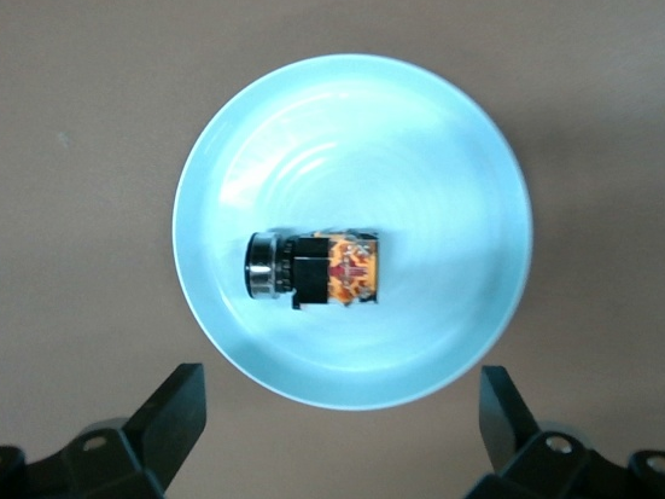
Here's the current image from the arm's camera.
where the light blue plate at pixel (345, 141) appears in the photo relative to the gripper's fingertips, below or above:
above
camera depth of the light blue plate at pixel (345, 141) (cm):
24.6
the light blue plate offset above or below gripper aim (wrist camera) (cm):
up 9.3
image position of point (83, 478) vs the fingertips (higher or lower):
lower
